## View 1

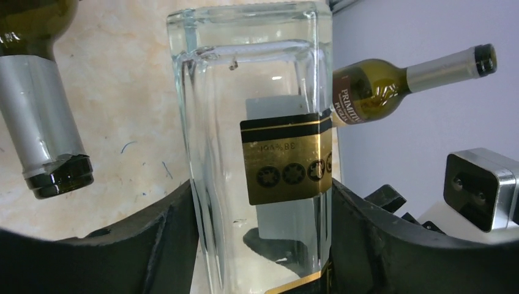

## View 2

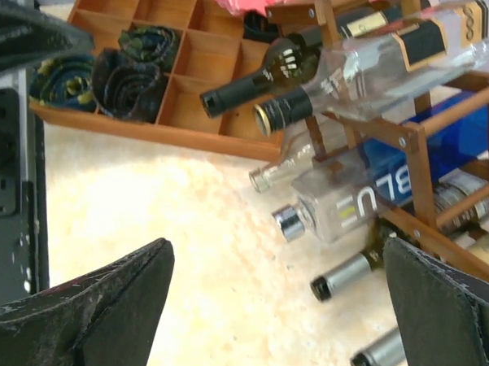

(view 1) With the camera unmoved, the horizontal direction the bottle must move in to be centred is right.
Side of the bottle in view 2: right.
